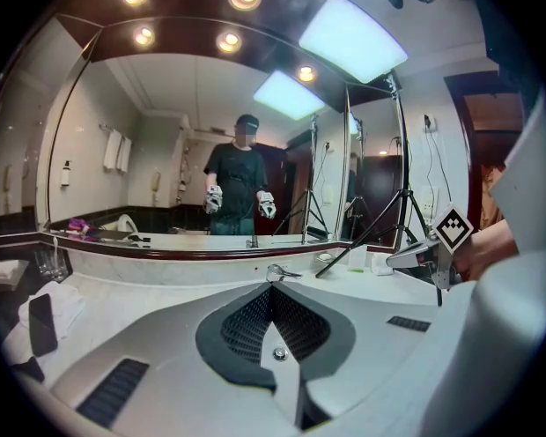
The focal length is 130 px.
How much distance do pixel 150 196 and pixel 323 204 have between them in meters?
1.91

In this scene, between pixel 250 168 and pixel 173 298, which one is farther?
pixel 250 168

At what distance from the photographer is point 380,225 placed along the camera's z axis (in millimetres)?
710

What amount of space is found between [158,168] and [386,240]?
223.3cm

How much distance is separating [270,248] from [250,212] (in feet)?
2.17

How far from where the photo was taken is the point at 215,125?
158.8cm

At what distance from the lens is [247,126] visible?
0.91 meters

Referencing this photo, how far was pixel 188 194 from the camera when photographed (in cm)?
185.2

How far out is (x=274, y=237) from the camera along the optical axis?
1041 millimetres

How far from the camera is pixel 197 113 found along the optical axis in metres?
1.29

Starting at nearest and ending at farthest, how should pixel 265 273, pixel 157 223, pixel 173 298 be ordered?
1. pixel 173 298
2. pixel 265 273
3. pixel 157 223

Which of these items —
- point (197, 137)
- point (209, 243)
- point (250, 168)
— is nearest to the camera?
point (209, 243)

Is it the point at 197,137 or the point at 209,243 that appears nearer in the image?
the point at 209,243

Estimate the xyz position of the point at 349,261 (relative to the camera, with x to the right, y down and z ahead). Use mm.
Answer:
(395, 223, 621)

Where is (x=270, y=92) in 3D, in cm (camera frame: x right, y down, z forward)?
(-1.1, -78.4, 64.1)

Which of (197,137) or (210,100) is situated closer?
(210,100)

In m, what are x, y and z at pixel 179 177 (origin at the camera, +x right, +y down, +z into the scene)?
(-1.418, -0.617, 1.710)

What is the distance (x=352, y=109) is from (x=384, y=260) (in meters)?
1.16

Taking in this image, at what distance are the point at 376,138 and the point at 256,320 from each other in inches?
47.44

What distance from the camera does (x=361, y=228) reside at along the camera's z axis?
0.87 meters

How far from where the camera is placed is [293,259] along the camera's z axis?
1.795ft

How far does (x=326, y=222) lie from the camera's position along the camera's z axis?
3.549ft

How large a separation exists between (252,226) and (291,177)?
1.45 metres
